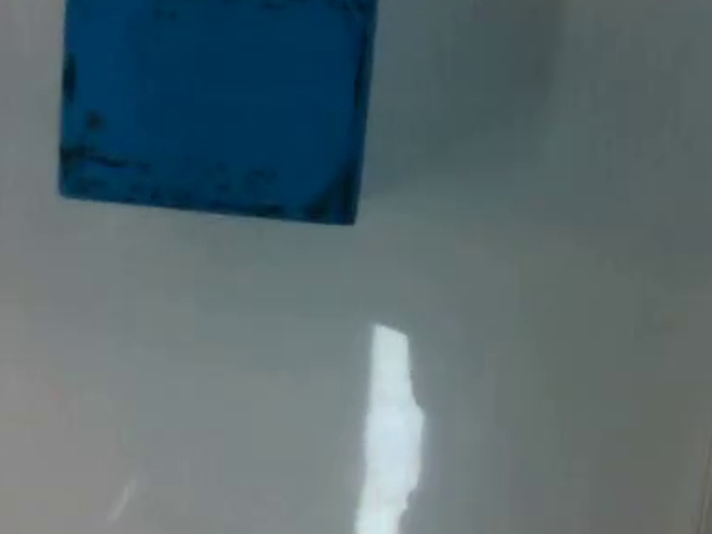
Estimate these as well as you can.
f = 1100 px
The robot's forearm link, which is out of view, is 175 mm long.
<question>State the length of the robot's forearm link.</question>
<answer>175 mm</answer>
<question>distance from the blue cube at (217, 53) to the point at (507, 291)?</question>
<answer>Roughly 8.7 cm.</answer>
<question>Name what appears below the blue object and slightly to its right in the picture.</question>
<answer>A bright white reflection</answer>
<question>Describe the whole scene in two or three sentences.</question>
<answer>A blue, square-looking object with dark marks near its edges sits at the upper left, partly cut off by the top of the photo. The rest of the view is a smooth, plain grey surface with a bright white reflection near the bottom centre.</answer>
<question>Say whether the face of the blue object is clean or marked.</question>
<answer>It is marked, with dark smudges mostly near its edges.</answer>
